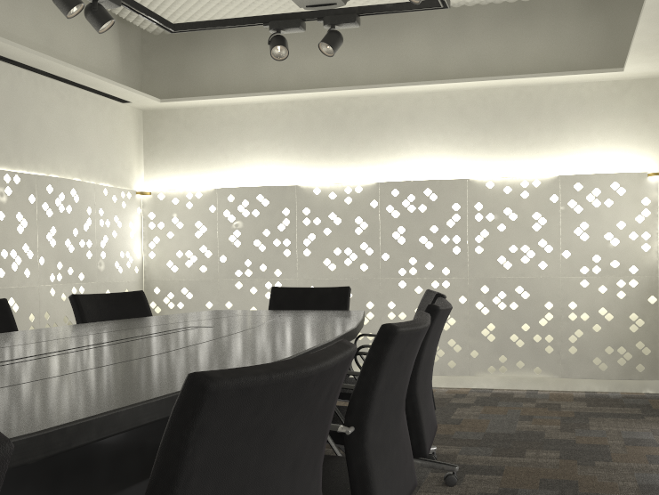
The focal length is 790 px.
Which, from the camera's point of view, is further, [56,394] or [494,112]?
[494,112]

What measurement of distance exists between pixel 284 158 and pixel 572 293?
2220mm

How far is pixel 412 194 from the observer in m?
5.44

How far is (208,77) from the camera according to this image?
19.3ft

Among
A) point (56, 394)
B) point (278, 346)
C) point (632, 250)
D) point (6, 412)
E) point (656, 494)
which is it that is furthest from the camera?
point (632, 250)

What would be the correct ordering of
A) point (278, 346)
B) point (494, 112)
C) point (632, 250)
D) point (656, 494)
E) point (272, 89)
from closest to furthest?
1. point (278, 346)
2. point (656, 494)
3. point (632, 250)
4. point (494, 112)
5. point (272, 89)

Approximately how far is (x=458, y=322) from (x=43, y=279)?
2.61 metres

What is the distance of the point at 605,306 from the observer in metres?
4.93

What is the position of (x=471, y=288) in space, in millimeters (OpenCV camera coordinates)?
(940, 267, 5166)

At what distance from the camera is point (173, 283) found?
5772 mm

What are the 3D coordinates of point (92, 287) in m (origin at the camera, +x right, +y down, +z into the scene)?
(-1.55, 0.26, 5.25)

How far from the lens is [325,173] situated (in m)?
5.62

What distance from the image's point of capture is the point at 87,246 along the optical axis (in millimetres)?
5210

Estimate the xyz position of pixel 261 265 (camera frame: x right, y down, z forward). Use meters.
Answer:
(-0.48, 0.13, 5.62)

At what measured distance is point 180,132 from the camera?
595 centimetres

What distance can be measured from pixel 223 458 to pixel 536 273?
4.31 m

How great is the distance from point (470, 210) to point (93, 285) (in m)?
2.53

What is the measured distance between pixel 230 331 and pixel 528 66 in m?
3.43

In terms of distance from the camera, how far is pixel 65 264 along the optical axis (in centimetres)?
500

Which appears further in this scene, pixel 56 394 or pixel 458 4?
pixel 458 4

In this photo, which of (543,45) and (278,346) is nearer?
(278,346)

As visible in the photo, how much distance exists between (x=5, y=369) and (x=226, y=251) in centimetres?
395

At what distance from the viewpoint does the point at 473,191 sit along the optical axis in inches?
204
